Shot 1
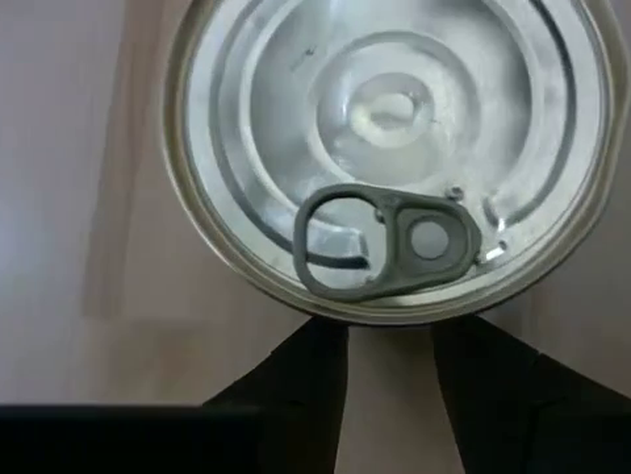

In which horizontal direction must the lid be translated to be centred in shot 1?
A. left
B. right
A. left
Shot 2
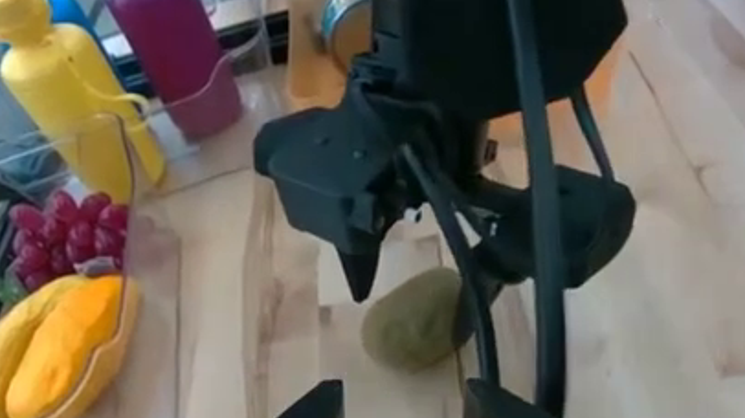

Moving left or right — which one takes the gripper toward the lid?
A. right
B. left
B. left
